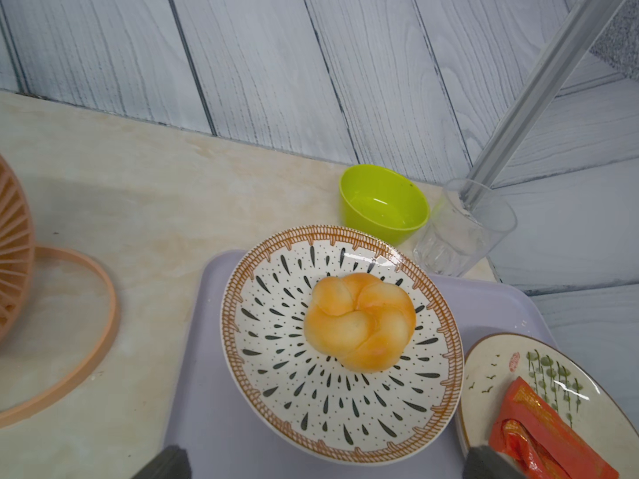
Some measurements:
teleop here, will the plate at 354,418 fit between the pads at 10 centimetres open?
no
How far off is the green bowl from whoever took this picture? Answer in a sentence.
The distance between the lens and the green bowl is 39.7 centimetres.
Now find how far the green bowl at 384,203 is from the plate at 354,418. Answer in a sentence.
The segment joining the plate at 354,418 and the green bowl at 384,203 has a length of 26.6 centimetres.
